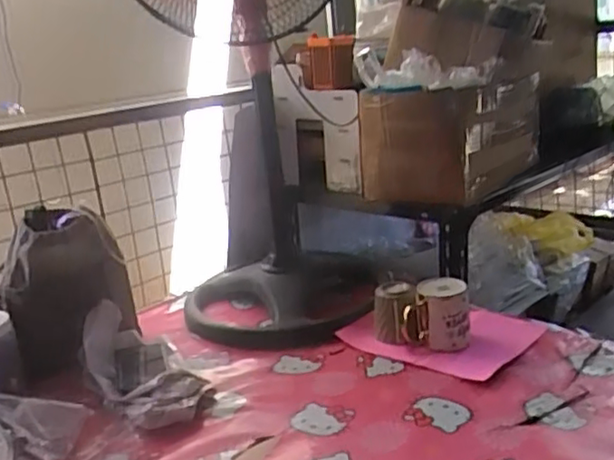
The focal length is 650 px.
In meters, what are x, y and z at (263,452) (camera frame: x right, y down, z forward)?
(-0.055, 0.277, 0.810)

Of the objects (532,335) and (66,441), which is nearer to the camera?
(66,441)

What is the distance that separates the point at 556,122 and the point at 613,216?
41.7cm

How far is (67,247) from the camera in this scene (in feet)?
3.297

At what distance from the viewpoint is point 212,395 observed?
93.8 centimetres

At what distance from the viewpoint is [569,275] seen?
1453 millimetres

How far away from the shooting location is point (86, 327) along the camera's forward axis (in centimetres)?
102.7

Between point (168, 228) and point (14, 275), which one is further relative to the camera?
point (168, 228)

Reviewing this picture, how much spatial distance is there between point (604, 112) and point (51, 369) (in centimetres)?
133.1

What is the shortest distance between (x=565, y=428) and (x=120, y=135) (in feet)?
3.055

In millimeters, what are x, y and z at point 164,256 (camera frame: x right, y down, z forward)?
(-298, 56, 1361)

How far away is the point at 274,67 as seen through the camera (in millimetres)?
1389

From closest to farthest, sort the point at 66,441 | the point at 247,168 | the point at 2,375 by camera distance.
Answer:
the point at 66,441, the point at 2,375, the point at 247,168

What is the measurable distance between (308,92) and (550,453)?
88.3 centimetres

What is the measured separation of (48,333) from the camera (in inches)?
43.27

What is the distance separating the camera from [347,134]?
1324 millimetres

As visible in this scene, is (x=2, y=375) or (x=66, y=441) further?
(x=2, y=375)

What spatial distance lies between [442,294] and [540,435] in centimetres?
28.0

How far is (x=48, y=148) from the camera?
1.183m

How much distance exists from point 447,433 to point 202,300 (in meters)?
0.619

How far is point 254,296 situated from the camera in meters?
1.246

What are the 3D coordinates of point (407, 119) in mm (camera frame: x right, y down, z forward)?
(184, -200, 1184)

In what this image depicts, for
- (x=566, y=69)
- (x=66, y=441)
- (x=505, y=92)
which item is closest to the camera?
(x=66, y=441)
